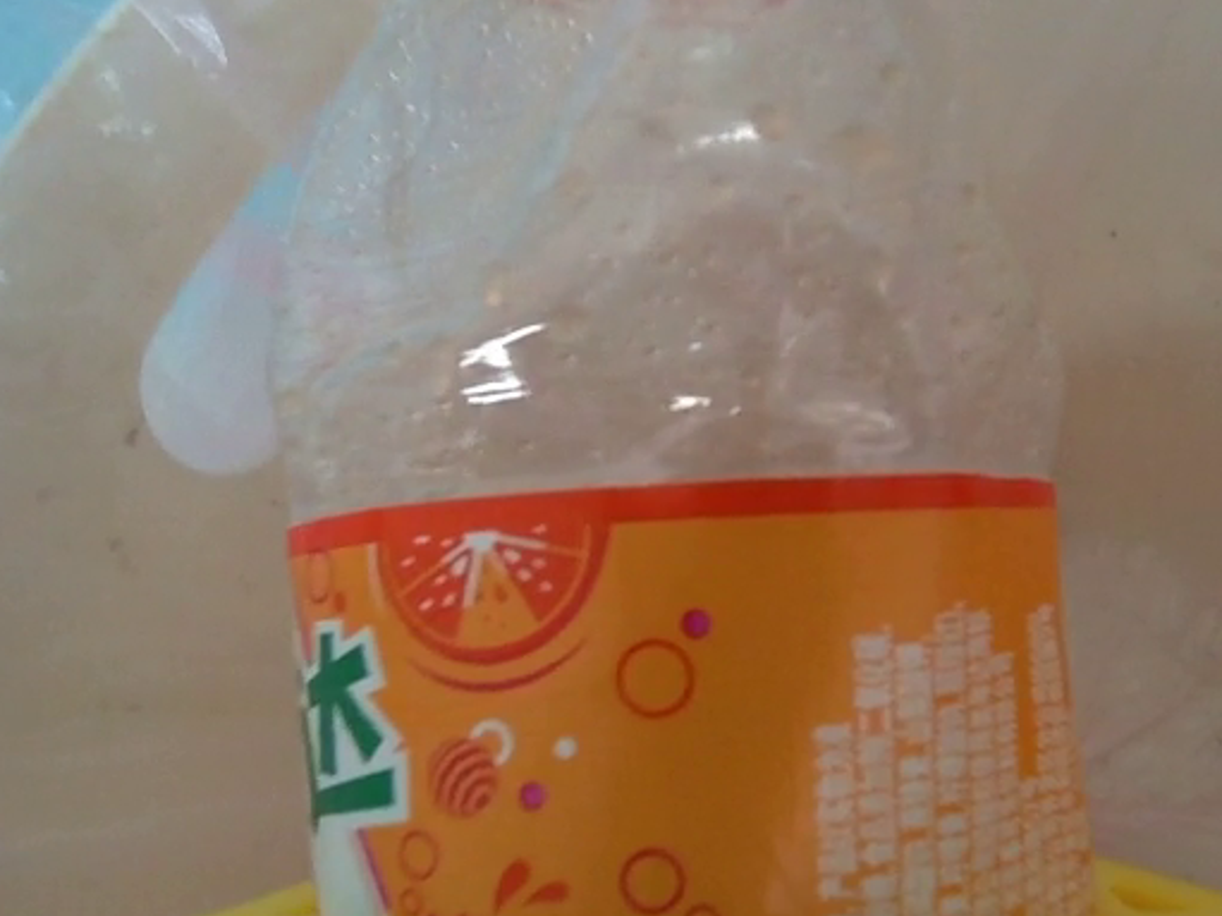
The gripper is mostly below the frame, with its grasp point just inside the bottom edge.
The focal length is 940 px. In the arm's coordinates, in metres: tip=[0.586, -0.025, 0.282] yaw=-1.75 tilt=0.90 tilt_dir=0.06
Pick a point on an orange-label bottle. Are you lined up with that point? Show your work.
Orange-label bottle: at (687, 764)
Going straight down, the gripper lands at: (735, 902)
Error right in the image ≈ 0.008 m, ignoring height (the point only appears left of the landing spot because of the viewpoint)
Error up in the image ≈ 0.006 m
Image right, in the arm's axes = (cos(yaw), sin(yaw)) = (cos(-1.75), sin(-1.75)) = (-0.178, -0.984)
Image up, in the arm's axes = (-sin(yaw), cos(yaw)) = (0.984, -0.178)
Move = error right · image right + error up · image up = 0.008 · (-0.178, -0.984) + 0.006 · (0.984, -0.178) = (0.004, -0.009) m
Target = tip + move = (0.586, -0.025) + (0.004, -0.009) = (0.590, -0.034) m
Length of the move = √(0.004² + (-0.009)²) = 0.010 m
Lined up (within 0.02 m)? 0.010 < 0.02, so yes
